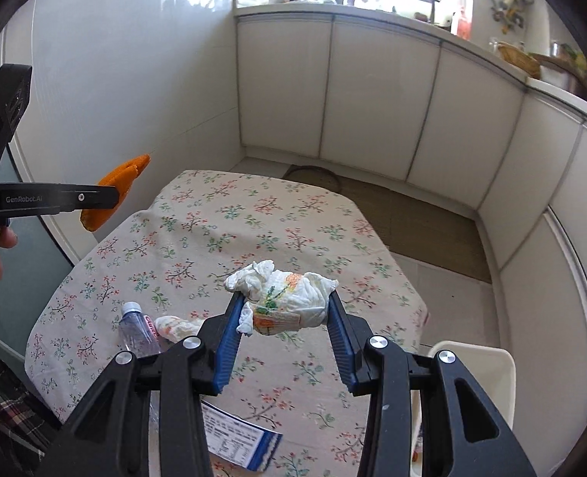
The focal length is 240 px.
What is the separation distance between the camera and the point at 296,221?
448 millimetres

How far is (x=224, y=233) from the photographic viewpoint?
0.409m

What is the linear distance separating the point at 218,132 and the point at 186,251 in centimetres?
71.2

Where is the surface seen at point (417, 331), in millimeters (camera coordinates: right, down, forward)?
(194, 143, 309)

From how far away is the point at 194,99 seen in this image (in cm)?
68.5

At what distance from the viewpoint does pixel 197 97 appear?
69.6 centimetres

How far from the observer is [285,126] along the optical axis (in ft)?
3.182

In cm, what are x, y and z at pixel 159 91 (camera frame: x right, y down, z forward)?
(-40.0, -44.8, 52.6)

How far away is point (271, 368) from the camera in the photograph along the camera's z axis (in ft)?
0.872

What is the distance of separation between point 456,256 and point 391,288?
640 millimetres

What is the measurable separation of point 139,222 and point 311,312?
479 mm

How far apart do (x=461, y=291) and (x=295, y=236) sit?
2.189 ft

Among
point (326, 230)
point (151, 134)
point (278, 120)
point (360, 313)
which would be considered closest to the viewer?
point (360, 313)

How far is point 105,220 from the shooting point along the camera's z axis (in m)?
0.156

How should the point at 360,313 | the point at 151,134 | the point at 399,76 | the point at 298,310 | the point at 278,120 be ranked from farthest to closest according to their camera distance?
1. the point at 278,120
2. the point at 399,76
3. the point at 151,134
4. the point at 360,313
5. the point at 298,310

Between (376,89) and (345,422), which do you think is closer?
(345,422)

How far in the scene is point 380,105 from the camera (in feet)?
2.500

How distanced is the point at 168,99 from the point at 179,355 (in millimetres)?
785

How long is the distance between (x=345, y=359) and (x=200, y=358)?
5.0 cm

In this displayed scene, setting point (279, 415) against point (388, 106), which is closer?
point (279, 415)

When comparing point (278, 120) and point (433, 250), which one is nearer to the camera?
point (433, 250)

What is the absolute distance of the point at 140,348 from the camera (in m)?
0.229

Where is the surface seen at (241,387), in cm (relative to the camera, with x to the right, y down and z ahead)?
(-6.2, 18.4, 24.4)
